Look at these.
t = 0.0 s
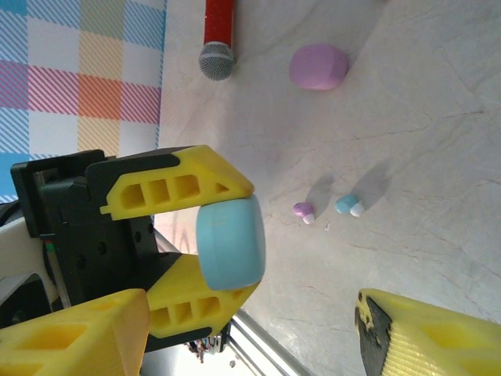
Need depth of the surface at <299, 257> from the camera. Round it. about 35 centimeters
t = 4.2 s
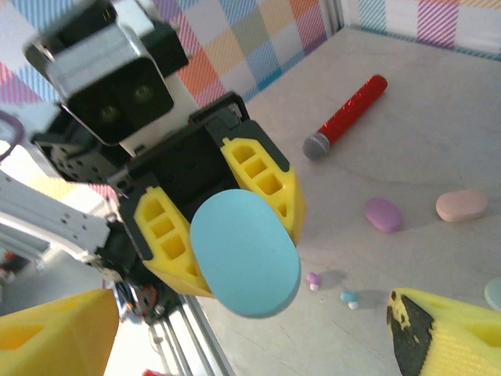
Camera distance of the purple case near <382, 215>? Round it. about 46 centimeters
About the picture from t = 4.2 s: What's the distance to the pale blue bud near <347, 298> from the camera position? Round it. about 42 centimeters
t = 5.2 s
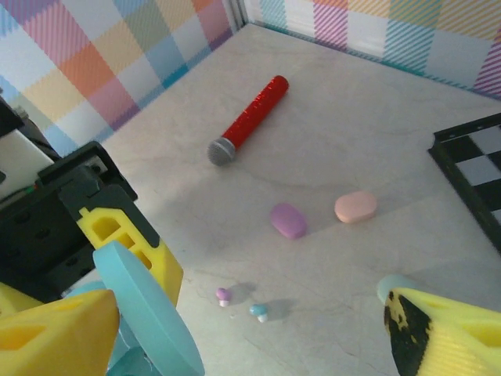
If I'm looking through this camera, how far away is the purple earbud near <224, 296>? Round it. about 44 centimeters
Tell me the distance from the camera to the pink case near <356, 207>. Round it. about 44 centimeters
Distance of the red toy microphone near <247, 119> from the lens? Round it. about 58 centimeters
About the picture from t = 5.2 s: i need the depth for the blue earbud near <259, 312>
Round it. about 41 centimeters
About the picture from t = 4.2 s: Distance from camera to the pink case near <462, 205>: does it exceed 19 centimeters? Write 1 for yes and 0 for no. 1
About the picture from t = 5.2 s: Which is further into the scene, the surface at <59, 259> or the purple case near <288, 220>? the purple case near <288, 220>
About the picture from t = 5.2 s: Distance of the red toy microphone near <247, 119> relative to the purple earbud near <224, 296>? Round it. about 32 centimeters
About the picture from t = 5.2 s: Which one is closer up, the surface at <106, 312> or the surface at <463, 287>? the surface at <106, 312>
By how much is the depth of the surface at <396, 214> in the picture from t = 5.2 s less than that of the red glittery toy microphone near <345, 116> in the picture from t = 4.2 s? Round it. 15 centimeters
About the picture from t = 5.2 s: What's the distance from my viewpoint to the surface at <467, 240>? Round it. about 40 centimeters
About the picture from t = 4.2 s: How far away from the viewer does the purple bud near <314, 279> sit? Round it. about 46 centimeters
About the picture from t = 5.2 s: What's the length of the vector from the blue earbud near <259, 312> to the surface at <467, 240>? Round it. about 29 centimeters
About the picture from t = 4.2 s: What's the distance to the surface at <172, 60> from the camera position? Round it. about 15 centimeters
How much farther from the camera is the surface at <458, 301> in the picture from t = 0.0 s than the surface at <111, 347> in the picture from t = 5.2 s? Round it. 13 centimeters
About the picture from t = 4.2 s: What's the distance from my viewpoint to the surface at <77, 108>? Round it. about 13 centimeters
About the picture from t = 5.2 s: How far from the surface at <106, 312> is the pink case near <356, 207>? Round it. about 41 centimeters
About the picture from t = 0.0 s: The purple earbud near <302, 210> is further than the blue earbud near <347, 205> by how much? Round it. about 5 centimeters
